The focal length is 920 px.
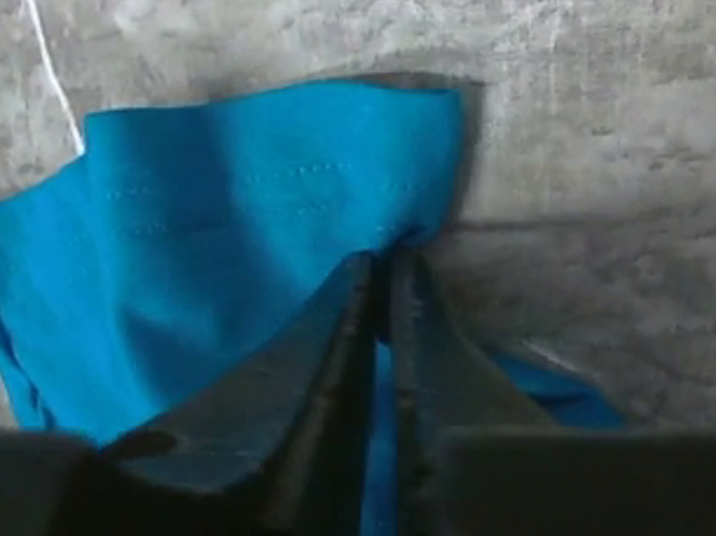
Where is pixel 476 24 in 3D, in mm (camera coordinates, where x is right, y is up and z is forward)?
(17, 36, 131)

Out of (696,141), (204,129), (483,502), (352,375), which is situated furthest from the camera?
(204,129)

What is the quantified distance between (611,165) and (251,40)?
0.213ft

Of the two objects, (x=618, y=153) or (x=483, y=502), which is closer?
(x=483, y=502)

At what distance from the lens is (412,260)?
0.459 feet

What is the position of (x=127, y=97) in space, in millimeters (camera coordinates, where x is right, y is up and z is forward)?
(-44, 33, 176)

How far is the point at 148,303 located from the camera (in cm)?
17.0

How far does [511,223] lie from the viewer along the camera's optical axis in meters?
0.14

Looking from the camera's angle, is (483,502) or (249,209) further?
(249,209)

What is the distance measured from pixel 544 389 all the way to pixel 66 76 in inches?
4.37

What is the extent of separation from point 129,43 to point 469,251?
0.08 metres

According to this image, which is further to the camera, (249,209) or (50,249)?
(50,249)

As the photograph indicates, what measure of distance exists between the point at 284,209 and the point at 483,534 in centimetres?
12.7

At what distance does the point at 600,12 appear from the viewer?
121 millimetres

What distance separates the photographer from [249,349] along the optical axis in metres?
0.17

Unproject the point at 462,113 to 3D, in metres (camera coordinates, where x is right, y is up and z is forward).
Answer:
(0.016, 0.024, 0.138)

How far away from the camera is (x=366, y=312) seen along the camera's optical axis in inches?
4.74

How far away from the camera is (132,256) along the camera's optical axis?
0.548ft

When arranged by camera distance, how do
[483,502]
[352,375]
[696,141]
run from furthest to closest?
[696,141]
[352,375]
[483,502]

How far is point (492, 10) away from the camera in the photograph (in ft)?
0.42

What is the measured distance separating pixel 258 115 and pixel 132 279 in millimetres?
39

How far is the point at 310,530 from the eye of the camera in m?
0.07

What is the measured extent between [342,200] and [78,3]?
0.07 meters
